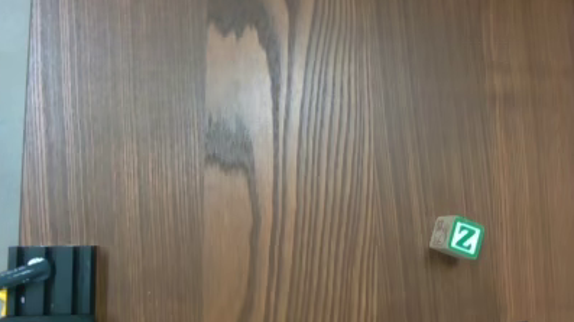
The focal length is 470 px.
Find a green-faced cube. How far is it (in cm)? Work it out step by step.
Location: (457, 237)
Opposite edges: (451, 254), (463, 218)
Size in pixels = √((463 − 451)² + (254 − 218)²) = 38 px
Real size ≈ 3.2 cm
Distance from the camera = focal length × real size ÷ size in pixels = 470 × 3.2 ÷ 38 = 39.6 cm
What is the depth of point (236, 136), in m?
0.406
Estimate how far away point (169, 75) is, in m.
0.403
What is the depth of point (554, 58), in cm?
47.4
